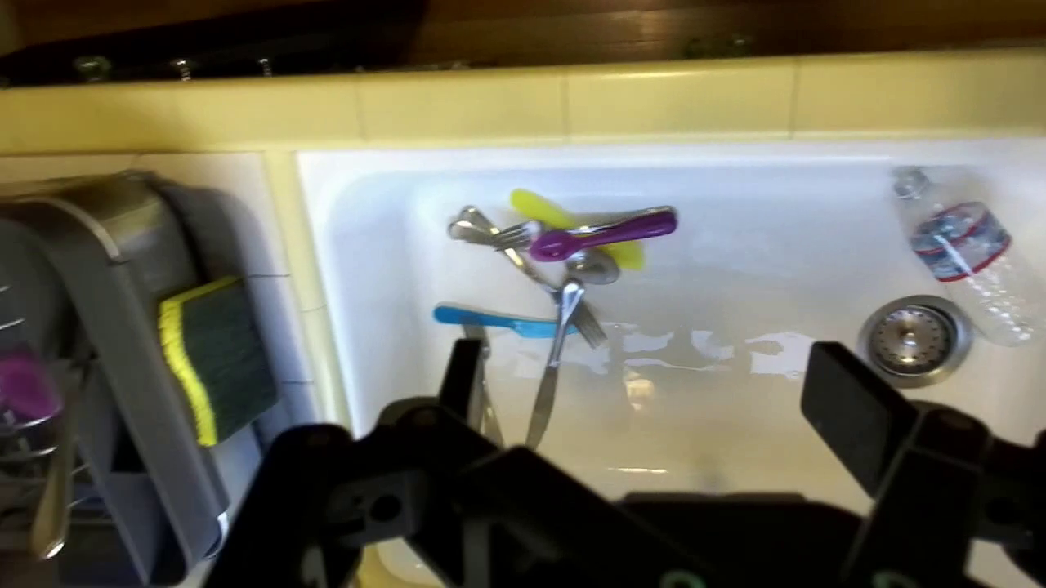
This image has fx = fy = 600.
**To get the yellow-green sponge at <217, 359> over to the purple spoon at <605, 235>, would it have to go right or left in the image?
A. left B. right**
B

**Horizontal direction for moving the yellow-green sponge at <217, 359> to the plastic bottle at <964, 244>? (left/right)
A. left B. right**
B

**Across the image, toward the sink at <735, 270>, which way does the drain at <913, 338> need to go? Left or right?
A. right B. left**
B

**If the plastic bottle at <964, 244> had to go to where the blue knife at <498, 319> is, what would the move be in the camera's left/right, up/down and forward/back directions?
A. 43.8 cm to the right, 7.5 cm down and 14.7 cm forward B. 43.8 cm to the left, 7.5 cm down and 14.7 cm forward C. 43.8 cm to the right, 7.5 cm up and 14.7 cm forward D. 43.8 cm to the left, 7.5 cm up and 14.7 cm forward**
B

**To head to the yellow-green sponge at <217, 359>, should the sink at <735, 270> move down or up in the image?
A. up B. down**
B

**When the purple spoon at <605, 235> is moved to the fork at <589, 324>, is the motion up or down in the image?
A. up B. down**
B

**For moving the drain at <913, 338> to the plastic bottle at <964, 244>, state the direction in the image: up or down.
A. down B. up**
B

